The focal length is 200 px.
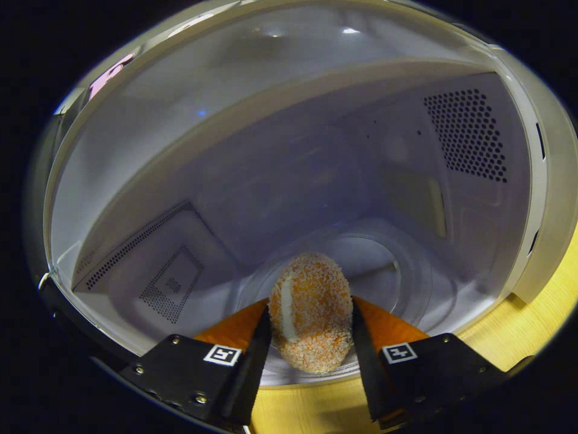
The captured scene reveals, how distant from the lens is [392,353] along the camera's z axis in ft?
0.16

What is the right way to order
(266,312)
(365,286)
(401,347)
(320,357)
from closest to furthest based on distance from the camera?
(401,347)
(320,357)
(266,312)
(365,286)

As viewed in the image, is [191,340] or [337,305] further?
[337,305]

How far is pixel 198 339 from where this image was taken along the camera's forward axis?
6.9cm

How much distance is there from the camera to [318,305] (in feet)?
0.32

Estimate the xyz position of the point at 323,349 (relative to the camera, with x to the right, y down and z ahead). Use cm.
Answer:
(1.7, 8.5, 8.4)

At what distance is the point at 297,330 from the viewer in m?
0.09

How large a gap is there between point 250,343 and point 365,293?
0.14 m

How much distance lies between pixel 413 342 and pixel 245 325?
8.6cm

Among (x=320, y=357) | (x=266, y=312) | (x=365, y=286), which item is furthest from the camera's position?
(x=365, y=286)

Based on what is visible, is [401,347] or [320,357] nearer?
[401,347]

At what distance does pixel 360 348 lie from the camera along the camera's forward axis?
0.07 meters

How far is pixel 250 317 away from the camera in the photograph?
10.1 cm

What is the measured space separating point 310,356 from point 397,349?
5.5cm

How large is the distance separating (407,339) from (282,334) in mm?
71

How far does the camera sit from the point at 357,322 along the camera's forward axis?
0.304ft

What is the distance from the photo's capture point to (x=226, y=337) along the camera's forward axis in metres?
0.07

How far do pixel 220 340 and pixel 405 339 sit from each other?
0.294 feet

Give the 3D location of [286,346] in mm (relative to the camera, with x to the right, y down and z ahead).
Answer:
(-4, 88, 92)

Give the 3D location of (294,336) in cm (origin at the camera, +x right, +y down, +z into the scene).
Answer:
(0.1, 7.8, 9.3)

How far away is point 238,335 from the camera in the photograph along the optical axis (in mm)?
79

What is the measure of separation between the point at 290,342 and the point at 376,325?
0.168ft
